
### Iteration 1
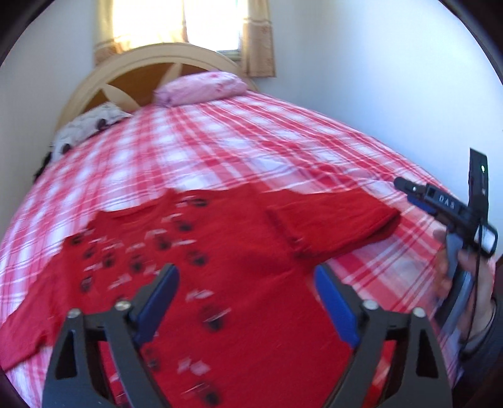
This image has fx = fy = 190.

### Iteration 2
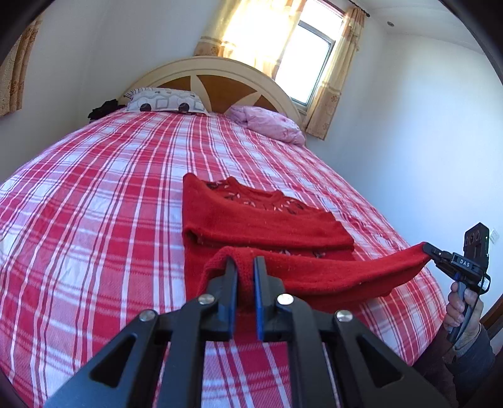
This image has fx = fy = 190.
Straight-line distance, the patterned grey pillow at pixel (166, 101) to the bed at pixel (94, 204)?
Estimated: 109.7 centimeters.
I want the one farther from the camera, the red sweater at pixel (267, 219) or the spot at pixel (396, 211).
That would be the spot at pixel (396, 211).
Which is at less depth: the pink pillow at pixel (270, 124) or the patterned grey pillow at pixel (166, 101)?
The patterned grey pillow.
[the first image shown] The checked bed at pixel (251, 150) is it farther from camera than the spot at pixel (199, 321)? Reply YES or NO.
YES.
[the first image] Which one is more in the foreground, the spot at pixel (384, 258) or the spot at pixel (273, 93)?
The closer one is the spot at pixel (384, 258).
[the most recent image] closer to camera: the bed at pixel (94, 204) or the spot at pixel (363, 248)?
The bed at pixel (94, 204) is closer to the camera.
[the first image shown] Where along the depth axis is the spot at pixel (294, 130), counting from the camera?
About 57.6 centimeters from the camera.
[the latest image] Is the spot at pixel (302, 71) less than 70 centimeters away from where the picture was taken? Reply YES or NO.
NO.
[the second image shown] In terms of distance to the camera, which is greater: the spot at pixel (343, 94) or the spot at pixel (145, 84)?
The spot at pixel (343, 94) is further away.
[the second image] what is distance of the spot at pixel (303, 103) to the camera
I'd say 177.3 centimeters.
